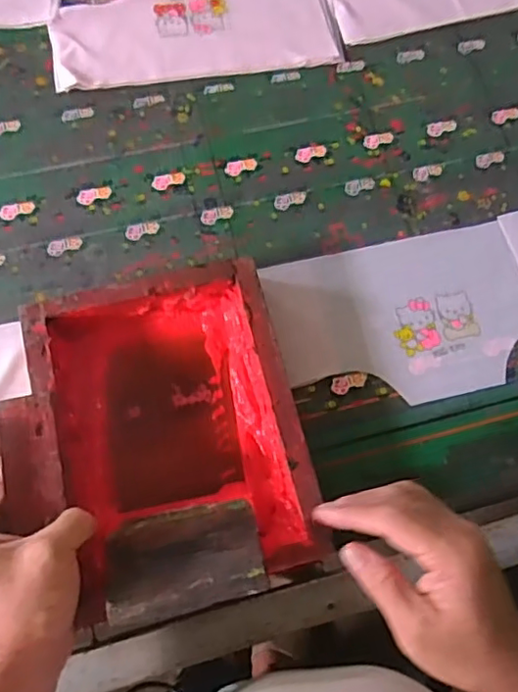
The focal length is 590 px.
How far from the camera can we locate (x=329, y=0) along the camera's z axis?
707mm

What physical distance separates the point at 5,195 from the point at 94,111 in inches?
5.28

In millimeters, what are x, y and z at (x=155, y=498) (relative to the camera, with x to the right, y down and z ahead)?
(-89, 130, 505)

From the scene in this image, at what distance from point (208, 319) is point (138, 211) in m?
0.141

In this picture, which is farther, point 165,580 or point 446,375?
point 446,375

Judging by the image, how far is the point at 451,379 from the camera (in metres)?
0.554

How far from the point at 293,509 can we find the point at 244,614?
0.097m

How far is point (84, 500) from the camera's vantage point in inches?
19.26

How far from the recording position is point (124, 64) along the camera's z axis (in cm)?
66.3

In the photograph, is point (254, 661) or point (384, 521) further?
point (254, 661)

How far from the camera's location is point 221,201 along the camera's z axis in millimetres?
614

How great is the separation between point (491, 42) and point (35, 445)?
2.206 ft

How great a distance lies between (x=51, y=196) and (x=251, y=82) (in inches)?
10.00

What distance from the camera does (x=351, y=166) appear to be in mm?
636

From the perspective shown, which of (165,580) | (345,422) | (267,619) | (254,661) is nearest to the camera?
(165,580)

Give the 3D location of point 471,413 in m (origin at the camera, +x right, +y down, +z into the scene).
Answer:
(0.198, 0.063, 0.545)

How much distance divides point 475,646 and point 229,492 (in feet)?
0.754

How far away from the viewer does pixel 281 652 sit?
126.1 cm

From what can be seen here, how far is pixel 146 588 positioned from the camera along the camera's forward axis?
1.364 feet

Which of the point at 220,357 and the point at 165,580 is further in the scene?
the point at 220,357

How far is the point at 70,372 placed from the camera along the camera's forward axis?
527 millimetres

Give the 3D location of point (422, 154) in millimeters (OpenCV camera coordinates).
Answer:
(177, -207, 644)

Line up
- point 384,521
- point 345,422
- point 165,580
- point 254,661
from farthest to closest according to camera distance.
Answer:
point 254,661 → point 345,422 → point 165,580 → point 384,521
